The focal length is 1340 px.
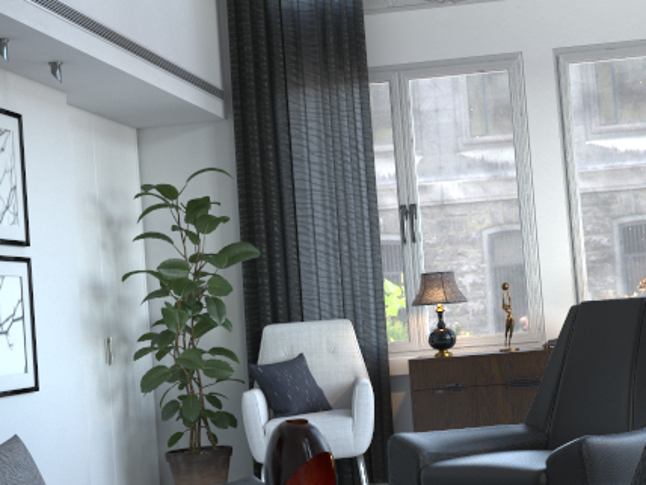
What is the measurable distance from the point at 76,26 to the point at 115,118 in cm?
167

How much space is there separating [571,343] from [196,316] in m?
2.43

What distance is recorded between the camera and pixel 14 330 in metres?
5.16

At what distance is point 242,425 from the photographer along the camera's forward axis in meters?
6.88

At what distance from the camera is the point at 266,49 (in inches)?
268

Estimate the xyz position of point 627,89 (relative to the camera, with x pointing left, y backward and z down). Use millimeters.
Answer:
(-1513, -6562, -760)

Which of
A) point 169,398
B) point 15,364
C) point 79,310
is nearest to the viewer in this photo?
point 15,364

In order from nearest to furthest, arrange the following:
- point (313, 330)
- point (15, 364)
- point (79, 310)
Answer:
point (15, 364)
point (79, 310)
point (313, 330)

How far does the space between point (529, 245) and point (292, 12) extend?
65.9 inches

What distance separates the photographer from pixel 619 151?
21.5ft

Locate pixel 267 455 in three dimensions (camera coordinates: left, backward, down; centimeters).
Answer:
(12, -286, 45)

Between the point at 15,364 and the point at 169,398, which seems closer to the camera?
the point at 15,364

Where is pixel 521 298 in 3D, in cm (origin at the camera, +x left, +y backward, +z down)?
(-99, -663, 28)

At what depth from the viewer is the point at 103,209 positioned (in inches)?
256

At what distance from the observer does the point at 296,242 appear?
22.1 feet

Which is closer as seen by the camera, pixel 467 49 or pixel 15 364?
pixel 15 364

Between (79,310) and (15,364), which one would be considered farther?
(79,310)

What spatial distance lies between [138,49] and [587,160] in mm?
2292

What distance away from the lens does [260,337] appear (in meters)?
6.78

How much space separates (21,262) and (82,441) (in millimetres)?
912

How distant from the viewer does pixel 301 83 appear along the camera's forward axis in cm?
678

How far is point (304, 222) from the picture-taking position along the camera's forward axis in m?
6.73

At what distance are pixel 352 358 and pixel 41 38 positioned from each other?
2.41 m
